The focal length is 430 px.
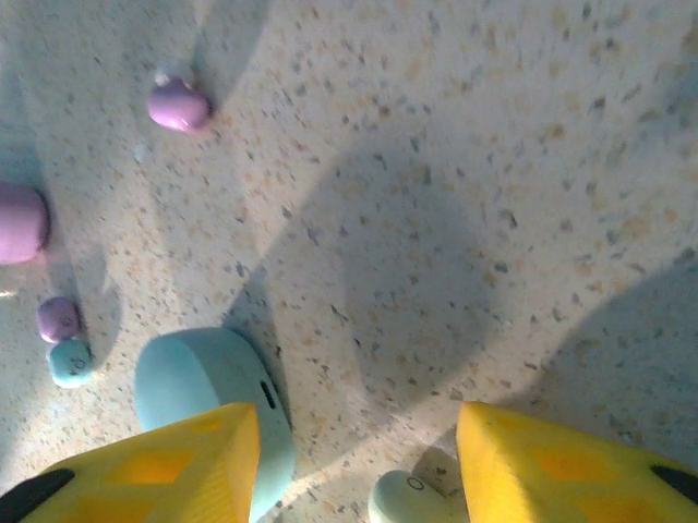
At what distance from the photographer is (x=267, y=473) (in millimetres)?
113

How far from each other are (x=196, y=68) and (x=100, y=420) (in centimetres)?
15.9

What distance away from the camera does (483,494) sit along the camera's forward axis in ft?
0.249

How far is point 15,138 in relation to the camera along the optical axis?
23.3 centimetres

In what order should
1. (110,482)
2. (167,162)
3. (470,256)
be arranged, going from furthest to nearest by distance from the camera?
(167,162)
(470,256)
(110,482)

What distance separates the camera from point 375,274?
4.37 inches

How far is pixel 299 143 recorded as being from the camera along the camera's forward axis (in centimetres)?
12.3

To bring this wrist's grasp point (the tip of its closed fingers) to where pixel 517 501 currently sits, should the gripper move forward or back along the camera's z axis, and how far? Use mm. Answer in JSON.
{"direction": "back", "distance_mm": 32}

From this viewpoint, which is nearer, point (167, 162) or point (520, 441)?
point (520, 441)

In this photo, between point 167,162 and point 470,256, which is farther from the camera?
point 167,162

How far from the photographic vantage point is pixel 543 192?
8.8 centimetres

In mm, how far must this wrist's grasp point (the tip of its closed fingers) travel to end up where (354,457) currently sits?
30

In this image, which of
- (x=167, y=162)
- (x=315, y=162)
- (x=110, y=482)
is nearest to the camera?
(x=110, y=482)

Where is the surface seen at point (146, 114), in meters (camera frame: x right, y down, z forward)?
(-0.079, -0.059, 0.164)

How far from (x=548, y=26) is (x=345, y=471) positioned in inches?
4.67

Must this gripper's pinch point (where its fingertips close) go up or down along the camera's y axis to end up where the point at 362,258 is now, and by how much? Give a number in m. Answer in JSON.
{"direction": "up", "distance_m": 0.036}

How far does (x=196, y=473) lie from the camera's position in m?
0.063

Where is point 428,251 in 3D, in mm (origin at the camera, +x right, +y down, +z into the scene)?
(19, -4, 103)

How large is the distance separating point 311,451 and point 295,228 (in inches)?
2.59

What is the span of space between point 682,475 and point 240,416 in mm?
72

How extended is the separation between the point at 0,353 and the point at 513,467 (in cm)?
30.7

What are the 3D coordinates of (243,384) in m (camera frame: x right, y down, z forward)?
(-0.030, 0.033, 0.119)

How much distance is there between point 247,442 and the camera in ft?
0.276

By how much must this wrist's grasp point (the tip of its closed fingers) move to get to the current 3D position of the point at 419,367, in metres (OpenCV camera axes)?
(0.016, -0.010, 0.012)

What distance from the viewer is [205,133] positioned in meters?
0.145

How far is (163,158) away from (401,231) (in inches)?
4.08
